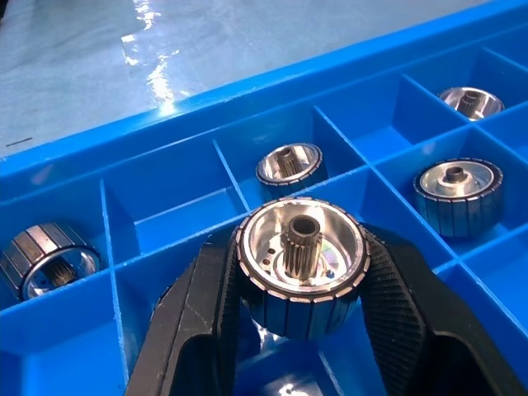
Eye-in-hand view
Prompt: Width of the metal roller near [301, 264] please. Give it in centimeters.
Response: Best guess: 3.2cm.

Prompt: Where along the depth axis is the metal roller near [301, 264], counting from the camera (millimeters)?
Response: Somewhere near 78mm.

